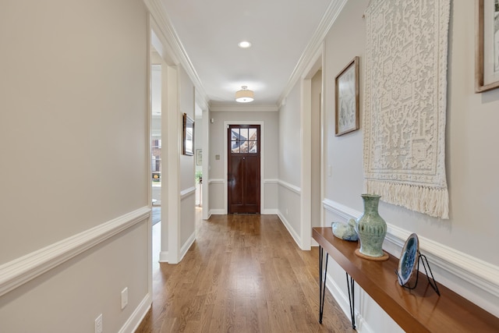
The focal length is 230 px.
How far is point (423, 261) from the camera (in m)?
0.915
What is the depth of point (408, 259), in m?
0.916
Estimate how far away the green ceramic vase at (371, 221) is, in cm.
116.5
